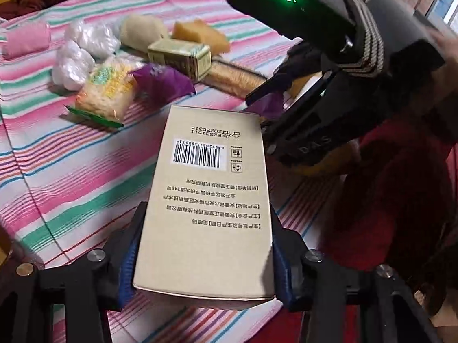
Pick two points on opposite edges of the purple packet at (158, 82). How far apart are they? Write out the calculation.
True size ≈ 4.7 cm
Edges: (139, 89), (183, 74)
Size in pixels = sqrt((183 - 139)^2 + (89 - 74)^2) = 46 px
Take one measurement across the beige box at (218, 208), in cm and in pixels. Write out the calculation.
True size ≈ 5.1 cm
Edges: (148, 201), (269, 214)
Size in pixels = sqrt((269 - 148)^2 + (214 - 201)^2) = 122 px
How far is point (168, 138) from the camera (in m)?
0.124
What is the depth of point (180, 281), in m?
0.078
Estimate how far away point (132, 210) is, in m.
0.172
